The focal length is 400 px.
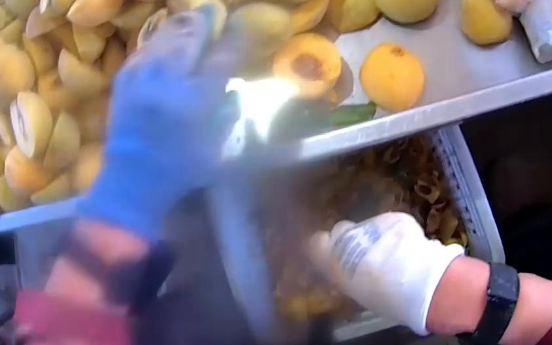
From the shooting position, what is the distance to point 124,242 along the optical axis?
255 mm

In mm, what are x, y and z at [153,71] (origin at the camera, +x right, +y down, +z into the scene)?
(-83, -66, 256)

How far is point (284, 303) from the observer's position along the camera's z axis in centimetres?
59.8

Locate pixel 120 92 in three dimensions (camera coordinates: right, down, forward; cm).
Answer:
(-11.0, -5.4, 26.5)

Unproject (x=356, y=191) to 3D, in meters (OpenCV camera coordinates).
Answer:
(0.132, 0.032, 0.657)

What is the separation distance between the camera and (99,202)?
0.26 meters

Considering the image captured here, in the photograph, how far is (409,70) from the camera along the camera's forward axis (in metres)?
0.35

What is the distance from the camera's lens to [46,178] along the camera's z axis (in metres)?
0.42

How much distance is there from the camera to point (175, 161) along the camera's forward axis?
0.26 metres

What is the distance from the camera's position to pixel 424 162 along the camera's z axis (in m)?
0.62

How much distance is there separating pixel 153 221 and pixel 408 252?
18.1 cm

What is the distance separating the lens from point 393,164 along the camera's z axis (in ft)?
2.06

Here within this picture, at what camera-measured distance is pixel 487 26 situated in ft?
1.11
